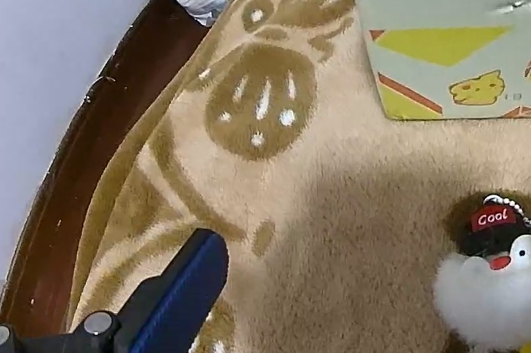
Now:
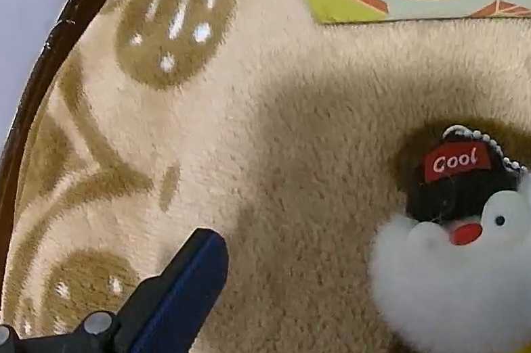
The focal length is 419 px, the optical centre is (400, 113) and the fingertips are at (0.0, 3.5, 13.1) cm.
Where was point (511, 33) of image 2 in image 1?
[529, 129]
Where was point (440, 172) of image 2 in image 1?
[483, 224]
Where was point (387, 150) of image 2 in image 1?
[442, 213]
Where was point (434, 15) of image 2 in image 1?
[475, 116]
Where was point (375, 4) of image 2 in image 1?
[433, 108]
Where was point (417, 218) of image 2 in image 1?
[467, 254]
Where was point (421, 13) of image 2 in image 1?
[465, 115]
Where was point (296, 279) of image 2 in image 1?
[373, 304]
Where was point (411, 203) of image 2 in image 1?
[462, 246]
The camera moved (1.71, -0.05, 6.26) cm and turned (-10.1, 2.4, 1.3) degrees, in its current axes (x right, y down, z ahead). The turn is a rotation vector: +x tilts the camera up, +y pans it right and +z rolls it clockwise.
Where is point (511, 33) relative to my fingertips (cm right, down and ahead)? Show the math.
In image 1: (529, 129)
Lens distortion: too large to triangulate
Depth by eye ≈ 15.8 cm
Right of the camera ≈ 4.4 cm
Down from the camera ≈ -3.1 cm
Offset = (right, down, depth) - fingertips = (4.4, -3.1, 15.8) - (0.0, 3.5, 13.1) = (4.4, -6.6, 2.7) cm
Between the fingers? no
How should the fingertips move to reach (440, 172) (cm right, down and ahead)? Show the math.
In image 1: (483, 224)
Lens distortion: too large to triangulate
Depth by eye ≈ 11.4 cm
Right of the camera = (x - centre x) · depth / focal length = (440 - 400) · 11.4 / 419 = 1.1 cm
Down from the camera = (y - centre y) · depth / focal length = (172 - 113) · 11.4 / 419 = 1.6 cm
Offset = (right, down, depth) - fingertips = (1.1, 1.6, 11.4) - (0.0, 3.5, 13.1) = (1.1, -1.9, -1.7) cm
Between the fingers? no
